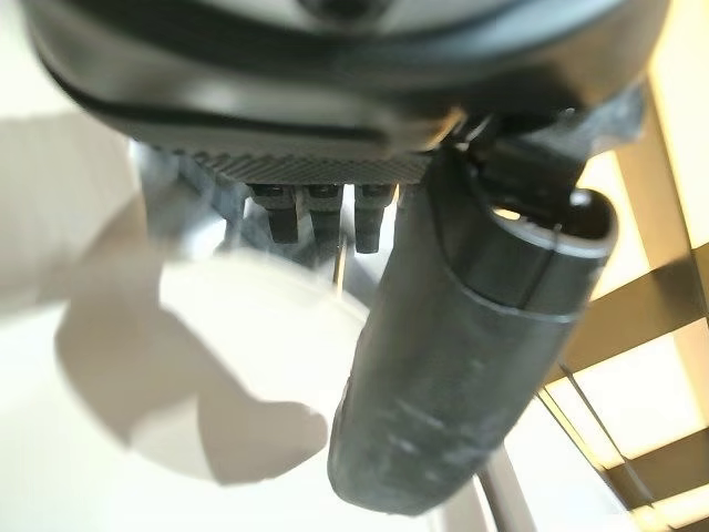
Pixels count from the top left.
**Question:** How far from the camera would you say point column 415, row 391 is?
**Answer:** 7.1 centimeters

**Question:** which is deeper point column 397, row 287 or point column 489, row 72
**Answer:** point column 397, row 287

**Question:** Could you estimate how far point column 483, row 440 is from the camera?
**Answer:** 7.2 centimeters

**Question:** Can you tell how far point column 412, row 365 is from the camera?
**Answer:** 6.9 centimeters

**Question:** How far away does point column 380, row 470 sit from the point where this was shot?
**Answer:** 8.4 centimeters

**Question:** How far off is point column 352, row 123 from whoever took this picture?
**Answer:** 5.4 centimeters

